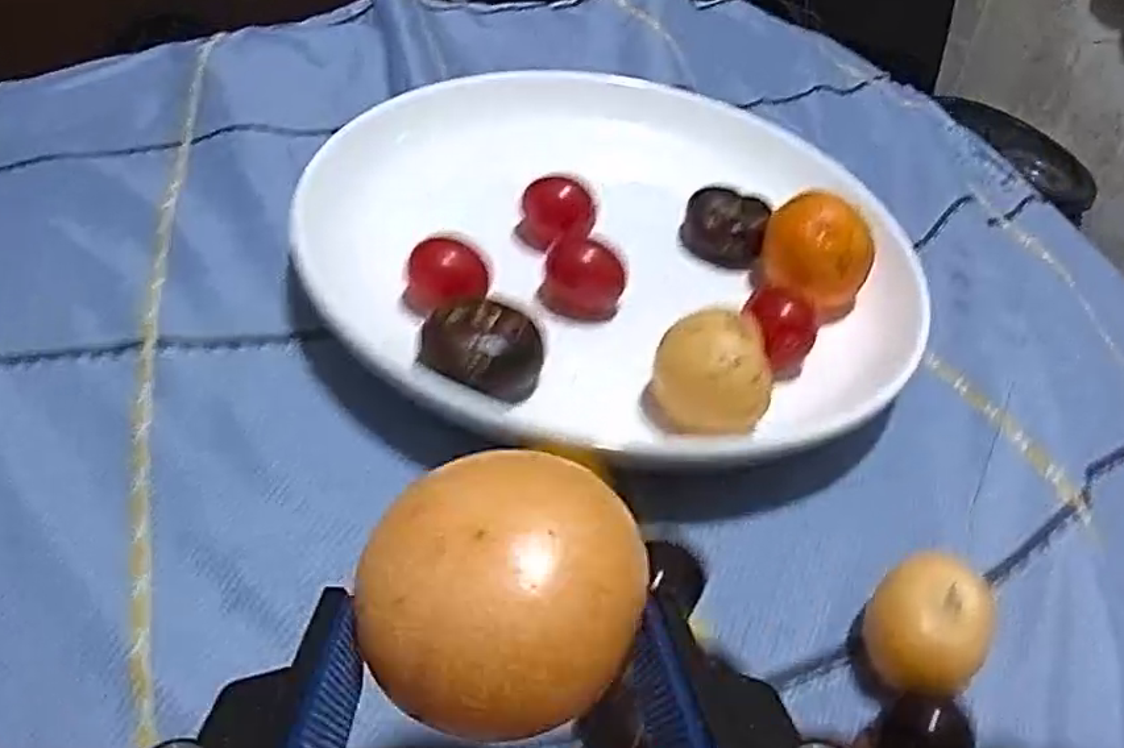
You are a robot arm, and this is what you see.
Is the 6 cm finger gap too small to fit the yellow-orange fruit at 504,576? no
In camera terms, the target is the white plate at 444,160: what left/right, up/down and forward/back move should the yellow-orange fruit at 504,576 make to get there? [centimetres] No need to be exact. left: 2 cm, up: 14 cm, forward: 26 cm
